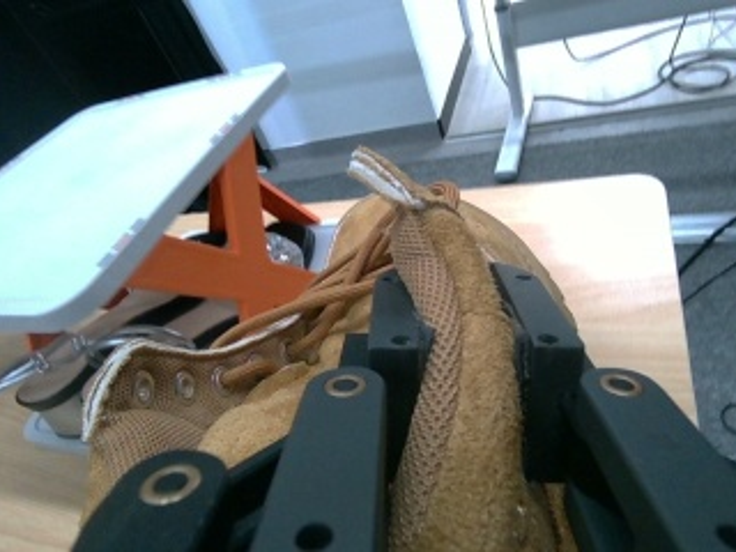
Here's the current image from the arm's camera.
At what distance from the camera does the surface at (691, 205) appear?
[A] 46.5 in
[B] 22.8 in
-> [A] 46.5 in
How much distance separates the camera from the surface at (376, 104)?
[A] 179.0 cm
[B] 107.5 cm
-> [A] 179.0 cm
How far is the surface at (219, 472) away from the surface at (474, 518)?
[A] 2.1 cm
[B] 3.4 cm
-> [B] 3.4 cm
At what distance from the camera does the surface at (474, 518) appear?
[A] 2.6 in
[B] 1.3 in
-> [A] 2.6 in
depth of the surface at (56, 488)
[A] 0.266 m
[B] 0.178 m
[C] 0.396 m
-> [C] 0.396 m
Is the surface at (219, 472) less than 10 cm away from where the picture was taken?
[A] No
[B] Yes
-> [B] Yes
